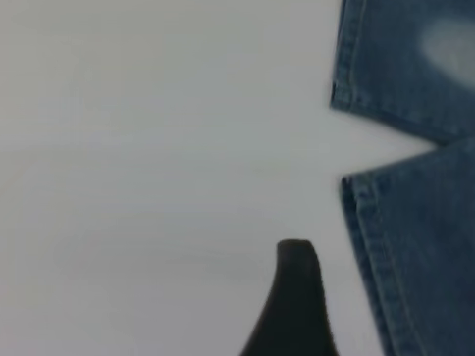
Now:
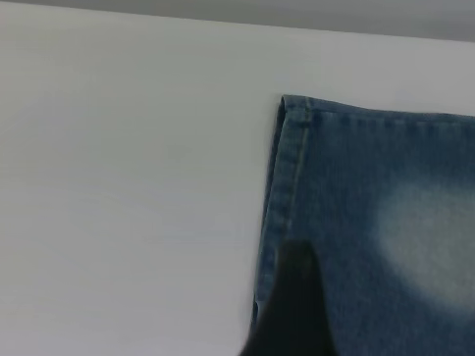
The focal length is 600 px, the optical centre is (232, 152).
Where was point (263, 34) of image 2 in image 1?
out of view
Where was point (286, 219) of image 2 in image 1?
[354, 37]
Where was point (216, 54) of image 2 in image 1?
out of view
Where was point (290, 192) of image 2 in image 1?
[358, 21]
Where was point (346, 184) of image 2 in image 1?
[399, 17]
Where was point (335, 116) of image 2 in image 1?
out of view
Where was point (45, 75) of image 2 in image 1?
out of view
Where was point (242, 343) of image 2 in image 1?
[326, 104]
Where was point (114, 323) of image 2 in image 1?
[239, 87]
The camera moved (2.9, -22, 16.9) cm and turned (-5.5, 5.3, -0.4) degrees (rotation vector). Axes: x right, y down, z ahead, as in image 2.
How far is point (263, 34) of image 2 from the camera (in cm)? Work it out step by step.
Match in image 1: out of view, so can't triangulate
Depth: about 51.8 cm
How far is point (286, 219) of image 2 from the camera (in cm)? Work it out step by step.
Match in image 1: (354, 37)
Lens distortion: small
Corrected for the turn = (354, 37) rotated by (5.5, -5.3, 0.4) degrees = (300, -21)
Shift in y = -21 - 219 = -240 px
Pixels from centre = -21 - 152 = -173 px
Depth = (focal length * move down - pixels from centre * move ahead) / shift = (600 * (-22) - (-173) * 16.9) / (-240) = (-13200 - (-2923.7)) / (-240) = -10276.3 / (-240) = 42.8 cm
